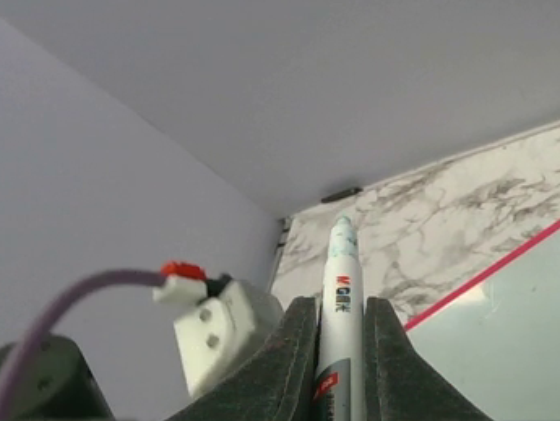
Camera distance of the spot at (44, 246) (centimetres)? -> 86.1 centimetres or so.
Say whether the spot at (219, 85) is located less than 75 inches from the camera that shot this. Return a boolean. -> True
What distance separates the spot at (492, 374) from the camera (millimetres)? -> It's about 467 millimetres away.
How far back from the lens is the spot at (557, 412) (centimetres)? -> 44.1 centimetres from the camera.
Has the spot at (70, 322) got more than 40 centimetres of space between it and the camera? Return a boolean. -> True
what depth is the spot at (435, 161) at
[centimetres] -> Maybe 91.0 centimetres.
